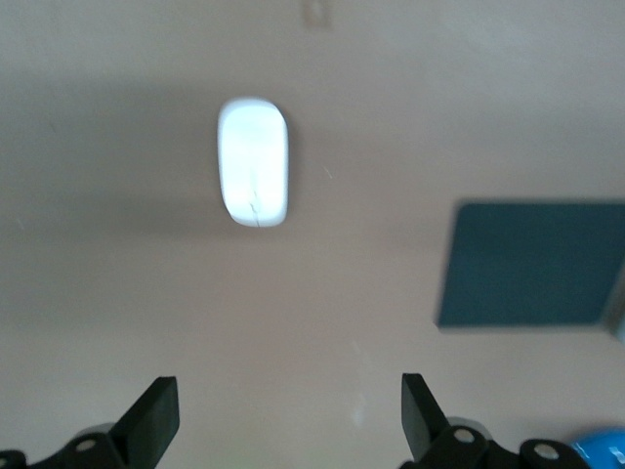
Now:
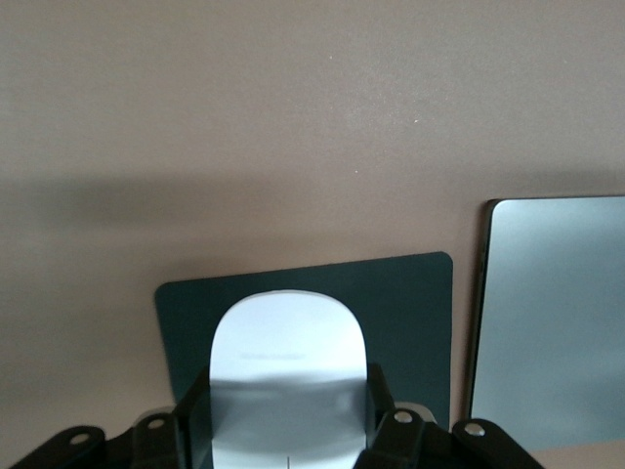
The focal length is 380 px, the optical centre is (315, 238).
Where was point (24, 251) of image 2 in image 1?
[394, 164]
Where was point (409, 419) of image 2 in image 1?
on the gripper
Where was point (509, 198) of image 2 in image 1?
out of view
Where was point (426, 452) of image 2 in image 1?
on the gripper
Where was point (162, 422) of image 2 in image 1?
on the gripper
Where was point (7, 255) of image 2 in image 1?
[384, 166]
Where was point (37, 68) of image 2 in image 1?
[442, 48]
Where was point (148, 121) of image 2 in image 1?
[496, 88]
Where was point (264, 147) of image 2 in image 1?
[560, 112]
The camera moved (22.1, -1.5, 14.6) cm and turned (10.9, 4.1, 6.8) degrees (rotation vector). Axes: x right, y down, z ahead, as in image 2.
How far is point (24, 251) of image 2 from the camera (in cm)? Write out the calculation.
Same point in image 1: (394, 164)
Lens distortion: small
Corrected for the turn = (394, 164) rotated by (-10.9, -4.1, -6.8) degrees = (360, 231)
Disparity in x = 360 − 24 = 336 px
Pixels from centre = 360 − 315 = 45 px
Depth = (focal length × move right − pixels from centre × move ahead) ÷ disparity = (380 × 22.1 − 45 × 14.6) ÷ 336 = (8398 − 657) ÷ 336 = 7741 ÷ 336 = 23.0 cm
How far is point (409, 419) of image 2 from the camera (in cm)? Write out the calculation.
Same point in image 1: it moves with the camera, so can't triangulate
Depth by eye ≈ 11.2 cm
